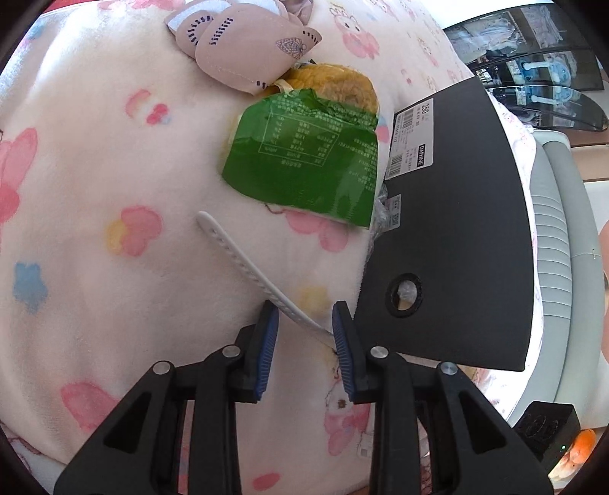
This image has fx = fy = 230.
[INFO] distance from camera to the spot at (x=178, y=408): 2 inches
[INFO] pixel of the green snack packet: (x=305, y=168)
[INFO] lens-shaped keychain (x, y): not found
